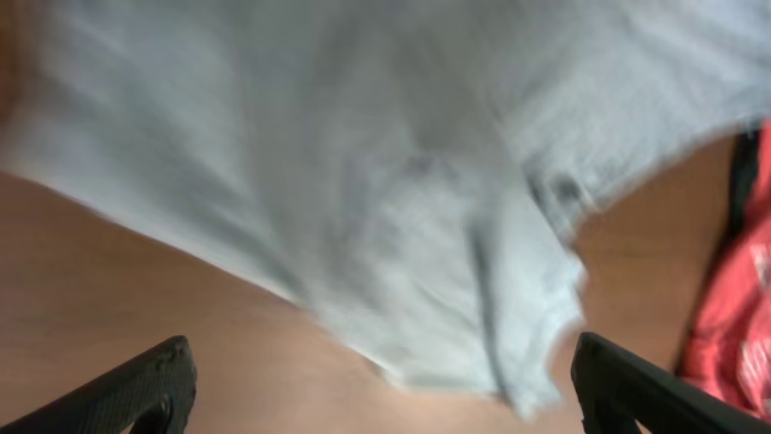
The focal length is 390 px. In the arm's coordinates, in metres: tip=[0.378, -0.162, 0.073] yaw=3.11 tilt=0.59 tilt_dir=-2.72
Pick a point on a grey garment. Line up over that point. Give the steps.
Grey garment: at (370, 148)
Spot straight below the gripper: (281, 259)
Offset right in the picture ≈ 0.043 m
Offset up in the picture ≈ 0.046 m
Picture right, in the arm's axes = (cos(yaw), sin(yaw)) = (cos(3.11), sin(3.11)) = (-1.000, 0.032)
Picture up, in the arm's axes = (-sin(yaw), cos(yaw)) = (-0.032, -1.000)
Move = offset right × picture right + offset up × picture up = 0.043 × (-1.000, 0.032) + 0.046 × (-0.032, -1.000) = (-0.044, -0.045) m
Goal = tip + move = (0.378, -0.162) + (-0.044, -0.045) = (0.334, -0.207) m
Length of the move = √((-0.044)² + (-0.045)²) = 0.063 m
Already lined up (within 0.02 m)? 0.063 ≥ 0.02, so no
